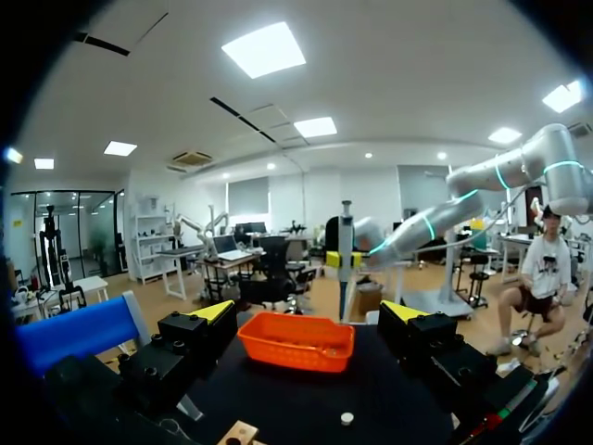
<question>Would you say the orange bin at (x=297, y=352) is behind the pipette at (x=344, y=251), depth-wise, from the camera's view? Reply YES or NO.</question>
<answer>YES.</answer>
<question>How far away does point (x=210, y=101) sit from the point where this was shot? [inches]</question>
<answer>69.5 in.</answer>
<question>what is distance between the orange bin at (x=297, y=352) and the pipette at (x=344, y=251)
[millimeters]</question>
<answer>267 mm.</answer>
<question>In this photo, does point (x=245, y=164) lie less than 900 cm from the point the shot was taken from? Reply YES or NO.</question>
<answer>YES.</answer>
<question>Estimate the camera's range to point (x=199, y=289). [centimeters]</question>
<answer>303.0 cm.</answer>
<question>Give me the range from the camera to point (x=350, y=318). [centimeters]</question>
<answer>201.4 cm.</answer>
